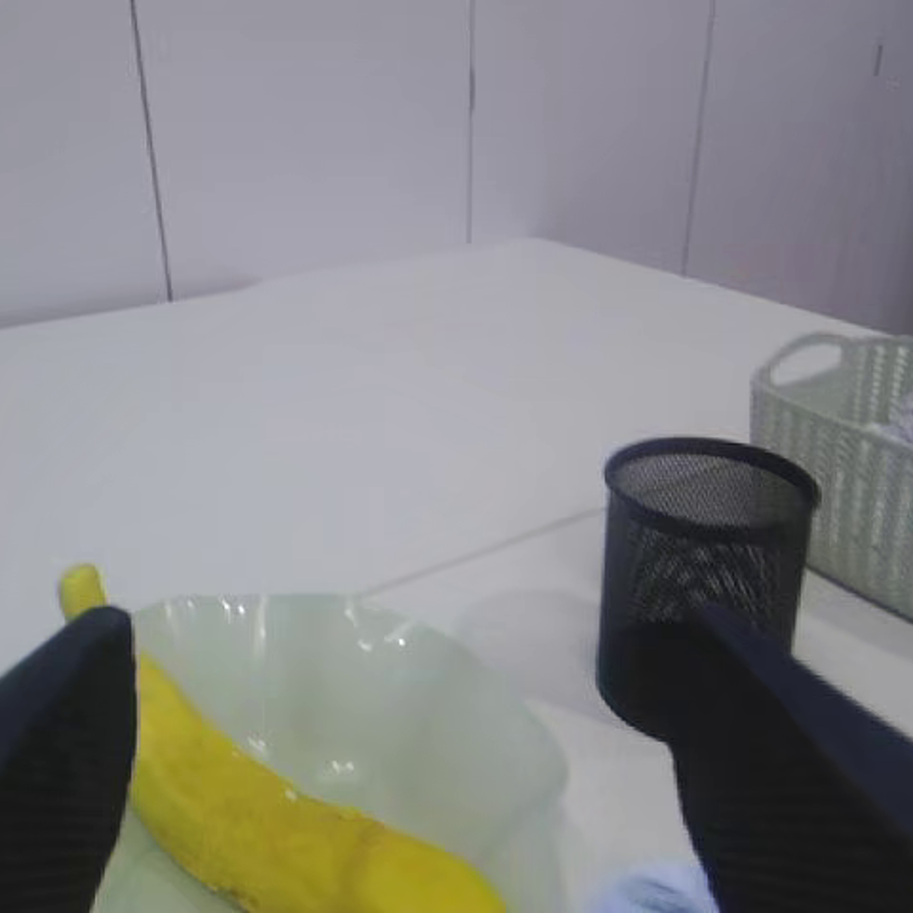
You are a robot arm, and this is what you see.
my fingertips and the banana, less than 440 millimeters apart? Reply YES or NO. YES
